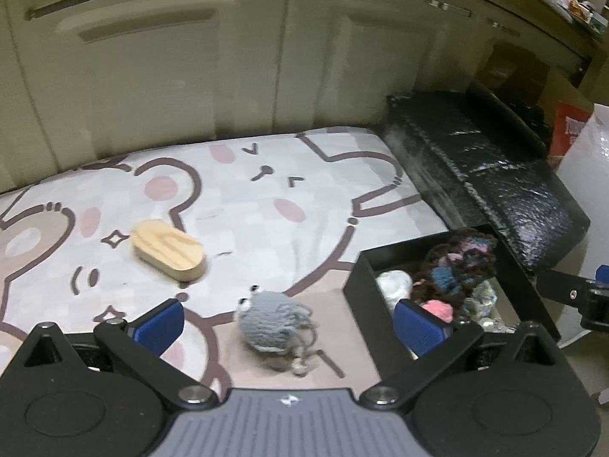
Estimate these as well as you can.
Any idea how wide the oval wooden block is? Tell me briefly. Looks like 4.8 centimeters.
Guess how far the oval wooden block is from the lens. Answer in a sentence. The oval wooden block sits about 31.4 centimeters away.
What's the as-the-crow-flies distance from the black box seen at column 364, row 279 to the cartoon-print mat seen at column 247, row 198? Answer in a sentence. It comes to 19.2 centimeters.
